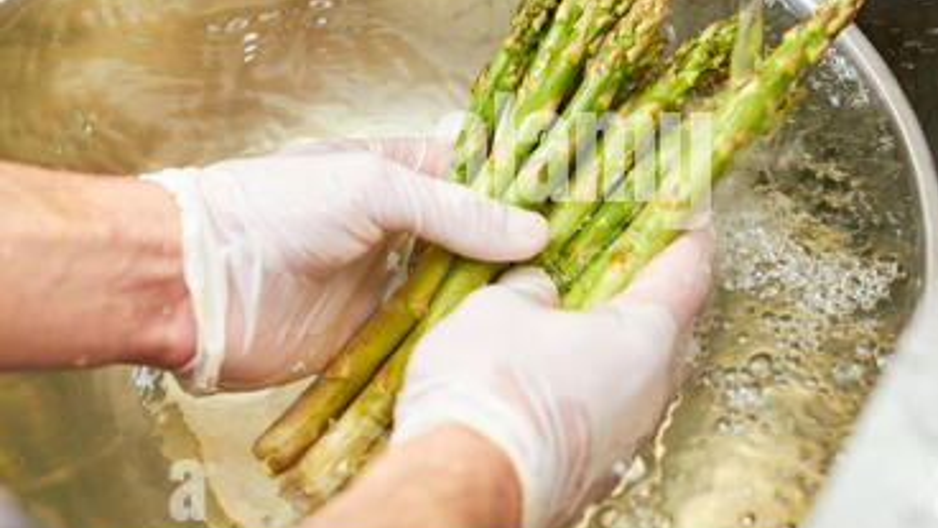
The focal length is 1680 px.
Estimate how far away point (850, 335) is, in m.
0.561
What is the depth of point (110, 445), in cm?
58.7
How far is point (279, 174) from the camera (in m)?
0.544
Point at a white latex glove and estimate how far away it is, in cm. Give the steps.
Position in the image: (317, 246)
Edges: (194, 297), (536, 215)
Apparent size = √((536 − 194)² + (297 − 215)²) = 352 px
True size ≈ 11.4 cm
Depth = focal length × true size / apparent size = 1680 × 11.4 / 352 = 54.4 cm
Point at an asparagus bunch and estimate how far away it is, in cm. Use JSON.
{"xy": [546, 154], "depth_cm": 56.7}
